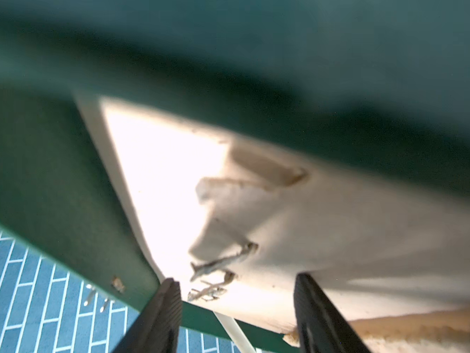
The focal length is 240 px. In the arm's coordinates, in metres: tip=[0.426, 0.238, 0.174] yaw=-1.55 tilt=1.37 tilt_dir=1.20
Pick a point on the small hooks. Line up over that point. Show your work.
Small hooks: pixel (222, 260)
Going straight down, the gripper lands at: (271, 281)
Error right in the picture ~ -0.002 m
Error up in the picture ~ 0.009 m
Picture right, in the arm's axes = (cos(yaw), sin(yaw)) = (cos(-1.55), sin(-1.55)) = (0.021, -1.000)
Picture up, in the arm's axes = (-sin(yaw), cos(yaw)) = (1.000, 0.021)
Move = error right * picture right + error up * picture up = -0.002 * (0.021, -1.000) + 0.009 * (1.000, 0.021) = (0.009, 0.002) m
Goal = tip + move = (0.426, 0.238) + (0.009, 0.002) = (0.435, 0.240) m
Distance to move = sqrt(0.009**2 + 0.002**2) = 0.009 m
Already lined up (within 0.02 m)? 0.009 < 0.02, so yes
